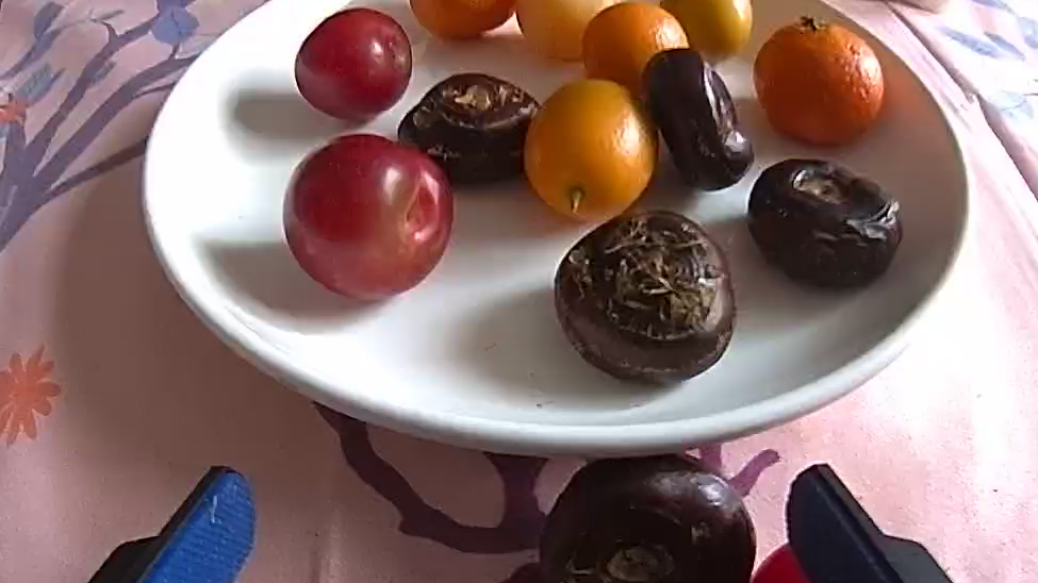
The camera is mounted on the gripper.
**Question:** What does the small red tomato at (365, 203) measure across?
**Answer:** 1.6 inches

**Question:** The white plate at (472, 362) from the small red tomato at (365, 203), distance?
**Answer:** 1.7 inches

